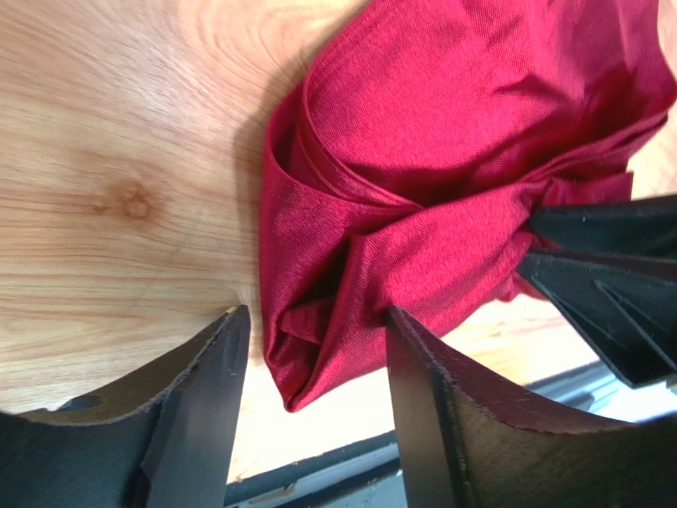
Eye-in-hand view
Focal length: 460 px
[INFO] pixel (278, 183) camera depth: 13.0 centimetres
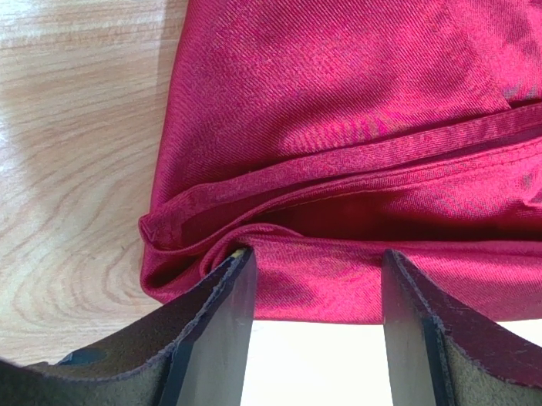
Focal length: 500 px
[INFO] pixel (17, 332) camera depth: 14.2 centimetres
